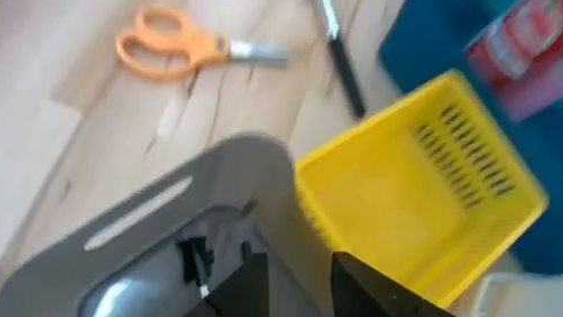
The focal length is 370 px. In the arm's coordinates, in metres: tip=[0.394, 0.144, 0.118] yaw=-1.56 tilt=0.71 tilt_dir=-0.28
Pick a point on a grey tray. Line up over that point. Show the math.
Grey tray: at (166, 214)
Going straight down, the gripper lands at: (239, 302)
Offset right in the picture: about -0.046 m
Offset up in the picture: about 0.042 m
Picture right, in the arm's axes = (cos(yaw), sin(yaw)) = (cos(-1.56), sin(-1.56)) = (0.011, -1.000)
Picture up, in the arm's axes = (-sin(yaw), cos(yaw)) = (1.000, 0.011)
Move = offset right * picture right + offset up * picture up = -0.046 * (0.011, -1.000) + 0.042 * (1.000, 0.011) = (0.041, 0.046) m
Target = tip + move = (0.394, 0.144) + (0.041, 0.046) = (0.435, 0.190) m
Distance to move = sqrt(0.041^2 + 0.046^2) = 0.062 m
Lined up before moving (within 0.02 m)? 0.062 >= 0.02, so no
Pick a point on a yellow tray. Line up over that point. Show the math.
Yellow tray: at (418, 193)
Going straight down, the gripper lands at: (239, 302)
Offset right in the picture: about 0.141 m
Offset up in the picture: about 0.085 m
Picture right, in the arm's axes = (cos(yaw), sin(yaw)) = (cos(-1.56), sin(-1.56)) = (0.011, -1.000)
Picture up, in the arm's axes = (-sin(yaw), cos(yaw)) = (1.000, 0.011)
Move = offset right * picture right + offset up * picture up = 0.141 * (0.011, -1.000) + 0.085 * (1.000, 0.011) = (0.087, -0.140) m
Target = tip + move = (0.394, 0.144) + (0.087, -0.140) = (0.481, 0.004) m
Distance to move = sqrt(0.087^2 + (-0.140)^2) = 0.165 m
Lined up before moving (within 0.02 m)? 0.165 >= 0.02, so no
